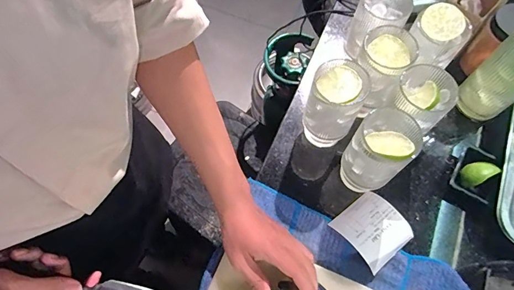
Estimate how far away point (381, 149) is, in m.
0.417
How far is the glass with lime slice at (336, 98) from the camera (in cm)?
47.5
